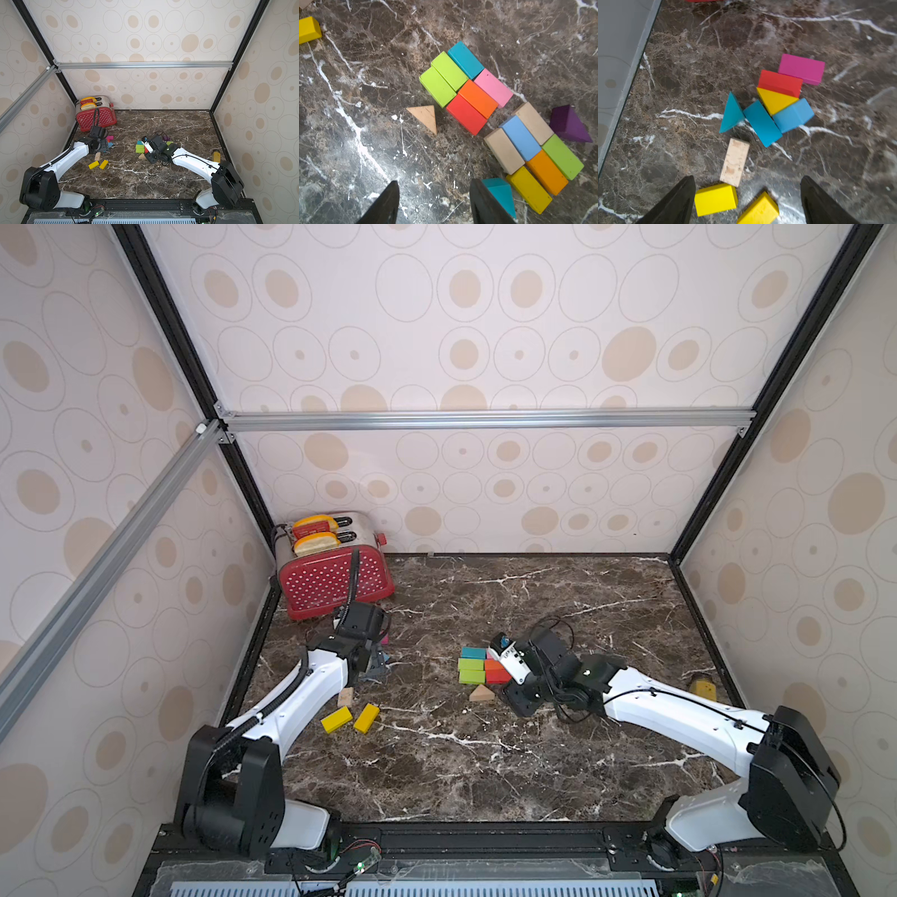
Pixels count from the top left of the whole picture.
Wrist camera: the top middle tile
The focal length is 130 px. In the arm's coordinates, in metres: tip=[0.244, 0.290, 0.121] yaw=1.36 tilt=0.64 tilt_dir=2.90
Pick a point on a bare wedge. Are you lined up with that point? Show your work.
Bare wedge: at (424, 117)
Going straight down, the gripper lands at: (434, 160)
Offset right in the image ≈ -0.016 m
Offset up in the image ≈ 0.060 m
Image right, in the arm's axes = (cos(yaw), sin(yaw)) = (cos(1.36), sin(1.36)) = (0.209, 0.978)
Image up, in the arm's axes = (-sin(yaw), cos(yaw)) = (-0.978, 0.209)
Move = offset right × image right + offset up × image up = -0.016 × (0.209, 0.978) + 0.060 × (-0.978, 0.209) = (-0.062, -0.003) m
Goal = tip + move = (0.244, 0.290) + (-0.062, -0.003) = (0.182, 0.287) m
Distance to move = √((-0.062)² + (-0.003)²) = 0.062 m
Lined up (within 0.02 m)? 0.062 ≥ 0.02, so no
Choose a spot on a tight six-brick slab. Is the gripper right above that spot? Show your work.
Tight six-brick slab: at (477, 99)
Going straight down, the gripper lands at: (434, 160)
Offset right in the image ≈ 0.067 m
Offset up in the image ≈ 0.090 m
Image right, in the arm's axes = (cos(yaw), sin(yaw)) = (cos(1.36), sin(1.36)) = (0.209, 0.978)
Image up, in the arm's axes = (-sin(yaw), cos(yaw)) = (-0.978, 0.209)
Move = offset right × image right + offset up × image up = 0.067 × (0.209, 0.978) + 0.090 × (-0.978, 0.209) = (-0.074, 0.084) m
Goal = tip + move = (0.244, 0.290) + (-0.074, 0.084) = (0.170, 0.374) m
Distance to move = √((-0.074)² + 0.084²) = 0.112 m
Lined up (within 0.02 m)? 0.112 ≥ 0.02, so no
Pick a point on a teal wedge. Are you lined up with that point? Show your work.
Teal wedge: at (500, 193)
Going straight down, the gripper lands at: (434, 160)
Offset right in the image ≈ 0.087 m
Offset up in the image ≈ -0.034 m
Image right, in the arm's axes = (cos(yaw), sin(yaw)) = (cos(1.36), sin(1.36)) = (0.209, 0.978)
Image up, in the arm's axes = (-sin(yaw), cos(yaw)) = (-0.978, 0.209)
Move = offset right × image right + offset up × image up = 0.087 × (0.209, 0.978) + (-0.034) × (-0.978, 0.209) = (0.051, 0.078) m
Goal = tip + move = (0.244, 0.290) + (0.051, 0.078) = (0.295, 0.368) m
Distance to move = √(0.051² + 0.078²) = 0.093 m
Lined up (within 0.02 m)? 0.093 ≥ 0.02, so no
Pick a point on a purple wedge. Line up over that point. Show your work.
Purple wedge: at (569, 124)
Going straight down, the gripper lands at: (434, 160)
Offset right in the image ≈ 0.193 m
Offset up in the image ≈ 0.053 m
Image right, in the arm's axes = (cos(yaw), sin(yaw)) = (cos(1.36), sin(1.36)) = (0.209, 0.978)
Image up, in the arm's axes = (-sin(yaw), cos(yaw)) = (-0.978, 0.209)
Move = offset right × image right + offset up × image up = 0.193 × (0.209, 0.978) + 0.053 × (-0.978, 0.209) = (-0.011, 0.200) m
Goal = tip + move = (0.244, 0.290) + (-0.011, 0.200) = (0.233, 0.490) m
Distance to move = √((-0.011)² + 0.200²) = 0.200 m
Lined up to begin with (within 0.02 m)? 0.200 ≥ 0.02, so no
